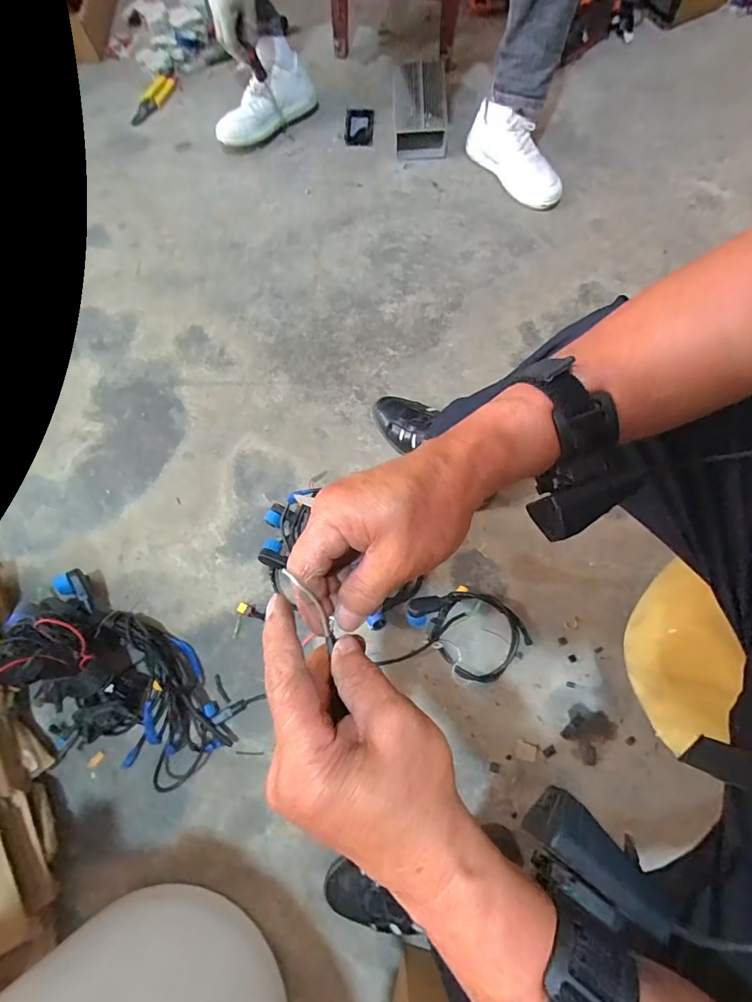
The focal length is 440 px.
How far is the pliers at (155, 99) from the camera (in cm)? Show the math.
Edges: (173, 72), (133, 126)
True size parallel to the image plane: about 16.2 cm
Apparent size = sqrt((173 - 133)^2 + (126 - 72)^2) = 67 px
Depth = focal length * true size / apparent size = 440 * 16.2 / 67 = 106.4 cm
